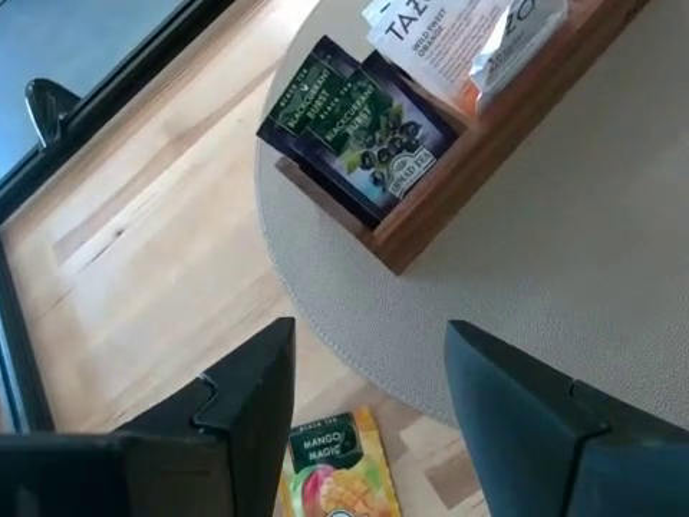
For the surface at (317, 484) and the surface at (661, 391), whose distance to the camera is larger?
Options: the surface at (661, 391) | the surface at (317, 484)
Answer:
the surface at (317, 484)
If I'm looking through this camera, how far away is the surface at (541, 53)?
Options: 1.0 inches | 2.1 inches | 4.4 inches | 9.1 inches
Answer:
9.1 inches
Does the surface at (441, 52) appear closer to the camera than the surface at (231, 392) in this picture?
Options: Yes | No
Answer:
No
